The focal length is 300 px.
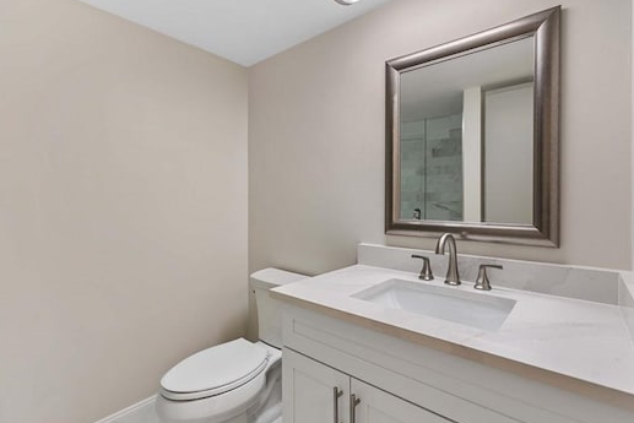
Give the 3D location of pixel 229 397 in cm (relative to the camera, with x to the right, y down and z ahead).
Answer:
(-36, 78, 132)

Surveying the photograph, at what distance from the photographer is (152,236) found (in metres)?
1.73

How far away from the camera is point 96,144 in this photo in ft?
4.97

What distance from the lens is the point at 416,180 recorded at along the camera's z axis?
1.35 m

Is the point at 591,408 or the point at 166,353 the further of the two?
the point at 166,353

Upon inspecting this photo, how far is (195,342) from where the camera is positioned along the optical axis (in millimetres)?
1924

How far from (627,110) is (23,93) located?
7.36ft

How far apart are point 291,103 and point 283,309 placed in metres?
1.25

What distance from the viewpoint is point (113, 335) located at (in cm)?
161

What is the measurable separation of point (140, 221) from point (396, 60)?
61.2 inches

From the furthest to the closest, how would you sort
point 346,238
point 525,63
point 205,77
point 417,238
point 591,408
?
point 205,77 → point 346,238 → point 417,238 → point 525,63 → point 591,408

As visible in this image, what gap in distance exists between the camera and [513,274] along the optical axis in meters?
1.08

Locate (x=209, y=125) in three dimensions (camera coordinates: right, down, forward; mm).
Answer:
(-688, -555, 1943)

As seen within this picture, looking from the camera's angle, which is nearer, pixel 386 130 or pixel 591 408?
pixel 591 408

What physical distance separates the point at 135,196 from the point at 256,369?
3.57 feet

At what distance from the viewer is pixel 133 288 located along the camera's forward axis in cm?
167

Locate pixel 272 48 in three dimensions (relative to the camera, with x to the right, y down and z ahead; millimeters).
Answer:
(-273, -1023, 1860)

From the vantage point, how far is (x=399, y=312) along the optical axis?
901 millimetres

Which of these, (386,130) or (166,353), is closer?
(386,130)

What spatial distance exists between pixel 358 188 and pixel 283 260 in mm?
729

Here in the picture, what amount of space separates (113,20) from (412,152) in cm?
164

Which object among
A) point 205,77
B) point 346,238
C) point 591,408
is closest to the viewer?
point 591,408

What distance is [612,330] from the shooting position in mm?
752
